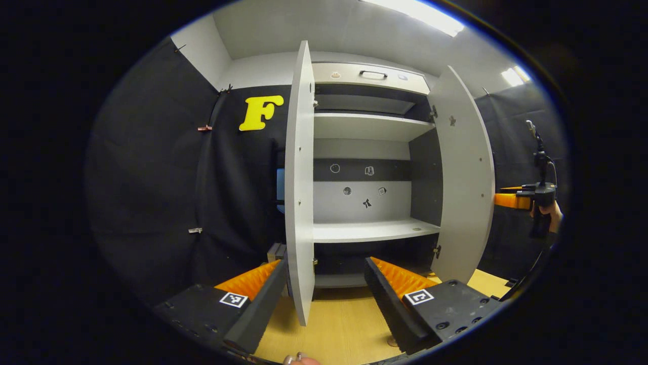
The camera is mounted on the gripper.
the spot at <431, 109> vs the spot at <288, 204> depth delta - 26 cm.
